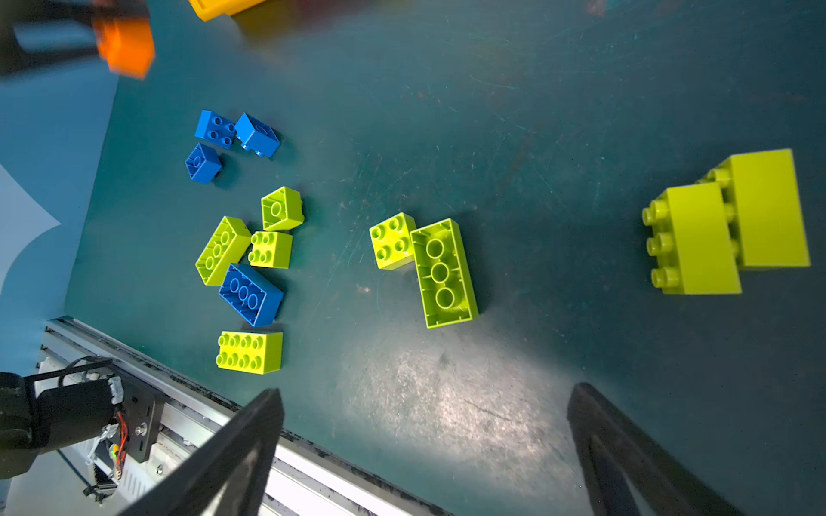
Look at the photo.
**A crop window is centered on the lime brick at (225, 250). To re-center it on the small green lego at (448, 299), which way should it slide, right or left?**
Right.

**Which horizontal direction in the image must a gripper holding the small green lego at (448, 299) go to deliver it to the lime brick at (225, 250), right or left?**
Left.

